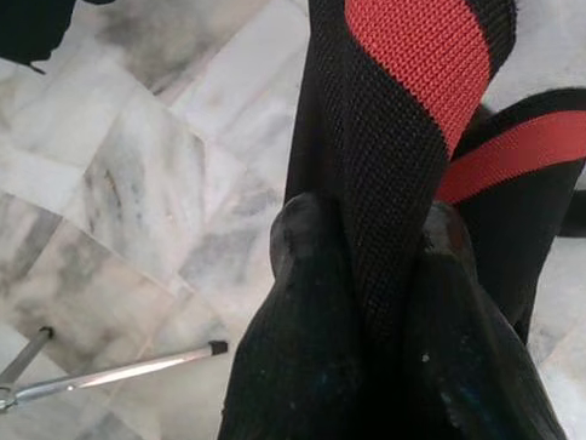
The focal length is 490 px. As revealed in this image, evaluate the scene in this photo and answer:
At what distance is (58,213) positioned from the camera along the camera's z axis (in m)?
1.05

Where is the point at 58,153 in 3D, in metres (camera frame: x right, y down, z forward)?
(-0.489, -0.140, 1.047)

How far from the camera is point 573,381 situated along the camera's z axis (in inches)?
26.35

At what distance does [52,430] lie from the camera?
1080 millimetres

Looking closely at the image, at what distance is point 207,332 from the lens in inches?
36.31

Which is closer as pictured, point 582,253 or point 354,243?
point 354,243

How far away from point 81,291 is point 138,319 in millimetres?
152

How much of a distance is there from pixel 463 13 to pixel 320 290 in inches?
1.53

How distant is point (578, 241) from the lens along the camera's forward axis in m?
0.66

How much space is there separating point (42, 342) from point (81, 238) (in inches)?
8.59

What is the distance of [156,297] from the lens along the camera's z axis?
0.96 meters

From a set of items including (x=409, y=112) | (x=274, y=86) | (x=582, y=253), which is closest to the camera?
(x=409, y=112)

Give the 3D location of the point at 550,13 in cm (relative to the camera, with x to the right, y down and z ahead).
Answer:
(36.8, -29.5, 66.2)

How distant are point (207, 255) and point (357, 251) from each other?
2.845 ft

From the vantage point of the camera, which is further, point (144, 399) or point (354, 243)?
point (144, 399)

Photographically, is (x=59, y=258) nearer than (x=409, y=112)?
No

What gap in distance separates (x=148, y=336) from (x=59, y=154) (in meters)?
0.42

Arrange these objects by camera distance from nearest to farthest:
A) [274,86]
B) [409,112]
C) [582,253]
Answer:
1. [409,112]
2. [582,253]
3. [274,86]

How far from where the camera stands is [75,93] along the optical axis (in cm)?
102.2

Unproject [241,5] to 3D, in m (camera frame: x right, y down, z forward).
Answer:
(-0.091, -0.383, 0.866)

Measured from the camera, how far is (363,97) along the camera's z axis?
0.06m

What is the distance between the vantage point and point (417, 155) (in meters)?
0.06

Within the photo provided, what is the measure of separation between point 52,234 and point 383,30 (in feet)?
3.71
